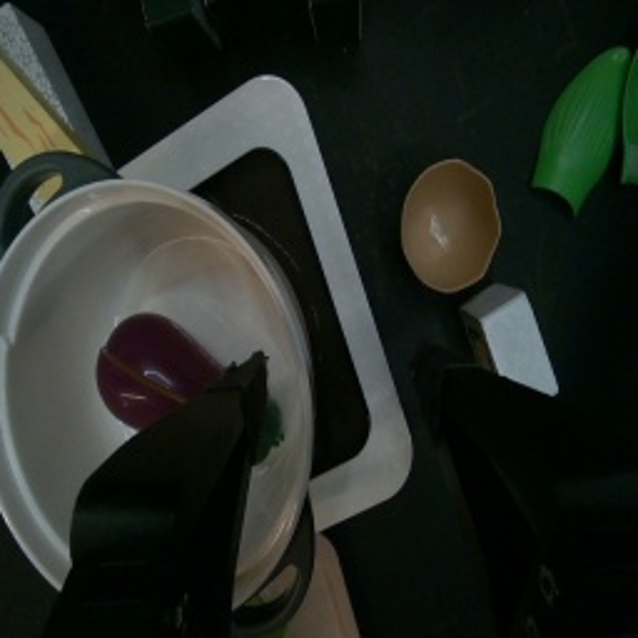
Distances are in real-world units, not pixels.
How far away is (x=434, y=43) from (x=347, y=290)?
9.6 centimetres

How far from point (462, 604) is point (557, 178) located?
6.66 inches

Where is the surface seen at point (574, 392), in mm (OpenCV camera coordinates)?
(126, 28, 192)

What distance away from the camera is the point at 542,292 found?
0.621ft

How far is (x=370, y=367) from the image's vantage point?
0.185m

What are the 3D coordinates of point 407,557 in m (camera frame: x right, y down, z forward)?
(0.046, 0.095, 0.206)

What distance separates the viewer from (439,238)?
0.586 feet

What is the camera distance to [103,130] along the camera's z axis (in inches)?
7.70

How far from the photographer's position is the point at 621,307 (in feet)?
0.614

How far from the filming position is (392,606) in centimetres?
21.0

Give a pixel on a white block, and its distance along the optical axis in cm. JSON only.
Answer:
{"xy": [512, 337], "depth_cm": 16.1}

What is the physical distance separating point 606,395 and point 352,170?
0.150 metres

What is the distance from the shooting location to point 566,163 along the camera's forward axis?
0.177 meters

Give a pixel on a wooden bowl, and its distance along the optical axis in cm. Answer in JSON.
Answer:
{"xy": [454, 220], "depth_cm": 17.7}

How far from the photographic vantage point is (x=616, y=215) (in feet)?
0.602
